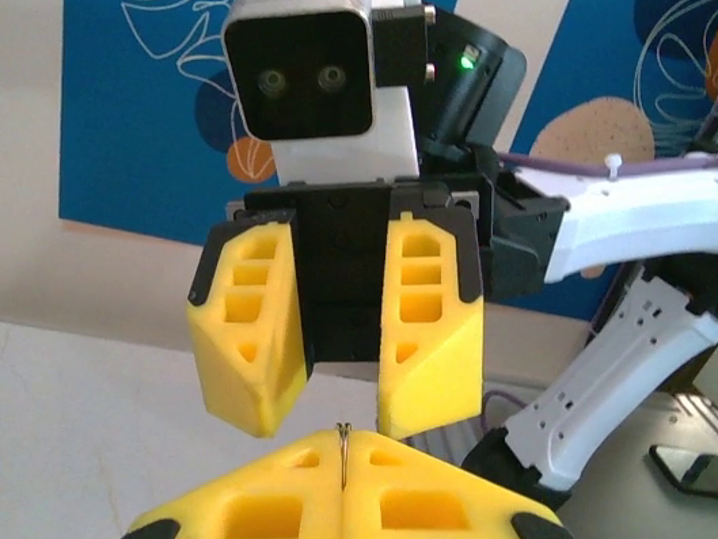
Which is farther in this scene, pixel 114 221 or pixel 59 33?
pixel 114 221

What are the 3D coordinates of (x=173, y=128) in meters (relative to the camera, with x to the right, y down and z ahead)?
(-0.224, -0.170, 0.629)

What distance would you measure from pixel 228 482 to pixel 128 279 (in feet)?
2.334

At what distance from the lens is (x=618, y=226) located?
0.327 metres

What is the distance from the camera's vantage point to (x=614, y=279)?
0.789m

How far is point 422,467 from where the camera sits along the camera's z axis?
0.077 meters

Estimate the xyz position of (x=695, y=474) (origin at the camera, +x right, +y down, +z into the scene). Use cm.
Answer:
(47.1, 28.7, 76.4)

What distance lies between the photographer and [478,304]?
13.4cm

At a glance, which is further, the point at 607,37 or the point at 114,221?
the point at 114,221

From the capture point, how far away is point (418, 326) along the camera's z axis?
131mm

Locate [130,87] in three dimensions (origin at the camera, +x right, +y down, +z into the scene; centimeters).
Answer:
(-26.4, -21.1, 60.2)

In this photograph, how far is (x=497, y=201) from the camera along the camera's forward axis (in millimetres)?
296

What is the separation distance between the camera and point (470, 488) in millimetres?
72

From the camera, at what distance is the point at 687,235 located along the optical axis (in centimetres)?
35.6

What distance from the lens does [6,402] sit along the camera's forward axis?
559mm

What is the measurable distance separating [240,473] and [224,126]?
0.611m

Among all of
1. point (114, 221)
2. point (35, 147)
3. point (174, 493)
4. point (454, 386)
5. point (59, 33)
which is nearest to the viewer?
point (454, 386)

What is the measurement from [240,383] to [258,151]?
565mm

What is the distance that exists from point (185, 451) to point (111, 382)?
0.135m

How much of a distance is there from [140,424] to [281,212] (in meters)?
0.500

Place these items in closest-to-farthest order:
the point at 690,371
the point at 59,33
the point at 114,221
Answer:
the point at 59,33
the point at 114,221
the point at 690,371

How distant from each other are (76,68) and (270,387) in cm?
60.6
